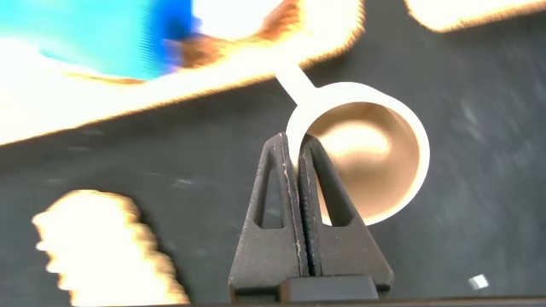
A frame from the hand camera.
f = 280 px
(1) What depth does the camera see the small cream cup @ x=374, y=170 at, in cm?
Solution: approximately 13.2 cm
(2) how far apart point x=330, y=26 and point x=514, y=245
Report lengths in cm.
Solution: approximately 30.9 cm
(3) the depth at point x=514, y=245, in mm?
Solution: approximately 290 mm
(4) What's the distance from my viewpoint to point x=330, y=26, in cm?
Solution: approximately 17.3 cm
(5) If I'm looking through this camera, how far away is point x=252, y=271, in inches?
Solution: approximately 2.6 in
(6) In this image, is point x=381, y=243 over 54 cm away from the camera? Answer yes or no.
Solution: no
